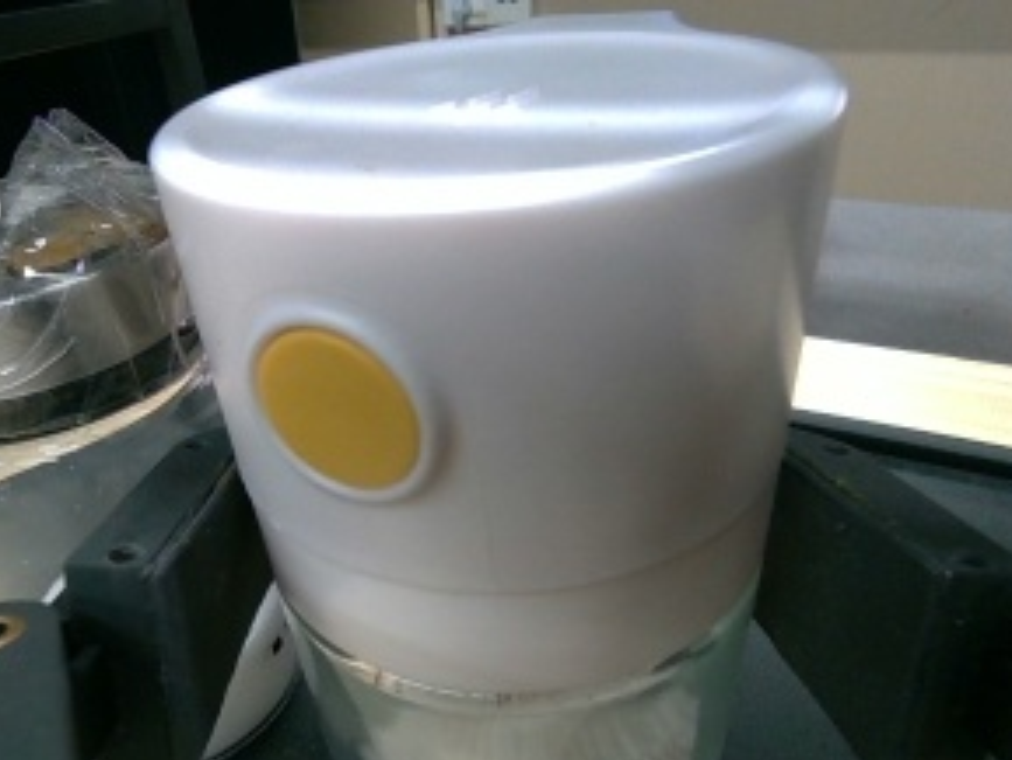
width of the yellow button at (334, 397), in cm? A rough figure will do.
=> 1 cm or so.
